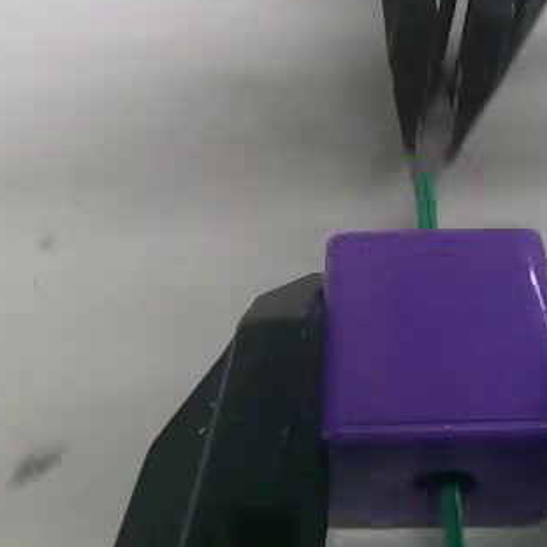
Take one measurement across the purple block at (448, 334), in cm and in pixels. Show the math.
Physical size ≈ 2.9 cm
Endpoints: (448, 231), (448, 472)
Size in the image = 472 - 231 = 241 px
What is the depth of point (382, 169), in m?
0.131
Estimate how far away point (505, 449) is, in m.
0.075
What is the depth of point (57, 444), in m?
0.101
